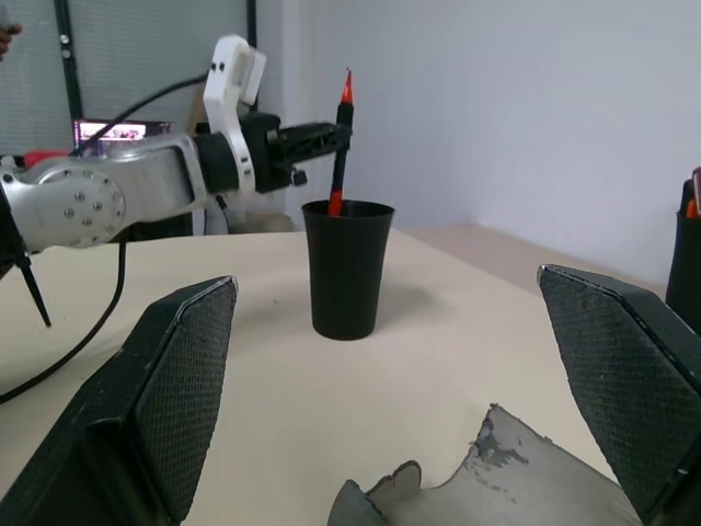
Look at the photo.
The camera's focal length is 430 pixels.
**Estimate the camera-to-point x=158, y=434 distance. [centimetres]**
6.2 cm

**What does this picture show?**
A robot arm holds a red and black pen over a black cup on a pale table, seen from between the open jaws of another gripper.

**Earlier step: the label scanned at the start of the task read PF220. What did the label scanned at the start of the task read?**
The label read PF220.

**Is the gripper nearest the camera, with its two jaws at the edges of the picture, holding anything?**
No, its jaws are open and there is nothing between them in its grip.

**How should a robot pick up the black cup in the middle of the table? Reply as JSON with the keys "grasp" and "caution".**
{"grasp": "Close the jaws gently around the sides of the cup and keep it upright.", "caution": "Make sure nothing is still being moved in or out of the cup, and avoid tipping it."}

